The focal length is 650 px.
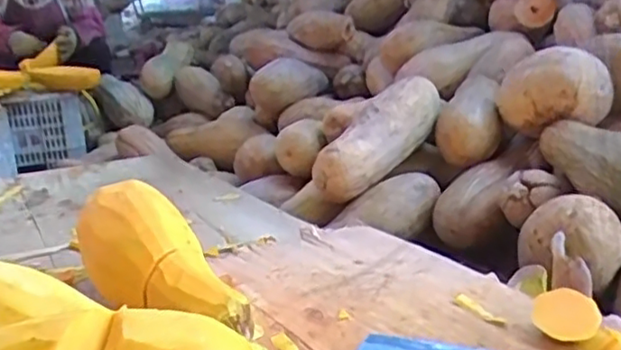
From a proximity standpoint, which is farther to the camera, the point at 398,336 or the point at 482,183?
the point at 482,183

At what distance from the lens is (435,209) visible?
1074 millimetres

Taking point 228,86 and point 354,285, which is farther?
point 228,86

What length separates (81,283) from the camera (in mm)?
817

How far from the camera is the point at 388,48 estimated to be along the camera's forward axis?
1653 millimetres

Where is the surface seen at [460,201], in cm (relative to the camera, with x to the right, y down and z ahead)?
(24.6, 4.4, 106.8)

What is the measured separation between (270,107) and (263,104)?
1.03 inches

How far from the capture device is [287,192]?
1.33m

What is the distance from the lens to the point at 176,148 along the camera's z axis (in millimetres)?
1986

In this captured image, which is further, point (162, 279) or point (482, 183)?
point (482, 183)

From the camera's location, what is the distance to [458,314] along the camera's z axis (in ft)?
2.26

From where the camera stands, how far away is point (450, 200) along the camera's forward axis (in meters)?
1.08

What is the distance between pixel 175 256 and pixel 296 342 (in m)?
0.15

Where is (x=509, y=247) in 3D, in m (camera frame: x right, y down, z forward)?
(0.310, 0.113, 1.015)

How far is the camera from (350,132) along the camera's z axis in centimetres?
114.1

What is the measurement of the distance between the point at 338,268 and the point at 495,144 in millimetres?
498

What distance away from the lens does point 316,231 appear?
3.018 ft

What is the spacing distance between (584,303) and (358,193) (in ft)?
1.73

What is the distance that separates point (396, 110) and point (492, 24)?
65.9 cm

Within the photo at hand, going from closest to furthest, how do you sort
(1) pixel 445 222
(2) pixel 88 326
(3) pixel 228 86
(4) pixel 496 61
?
(2) pixel 88 326, (1) pixel 445 222, (4) pixel 496 61, (3) pixel 228 86

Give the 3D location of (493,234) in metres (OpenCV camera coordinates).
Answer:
(0.289, 0.095, 1.031)

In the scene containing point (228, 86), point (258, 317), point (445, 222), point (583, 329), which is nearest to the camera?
point (583, 329)

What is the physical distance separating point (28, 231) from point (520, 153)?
81.7 centimetres
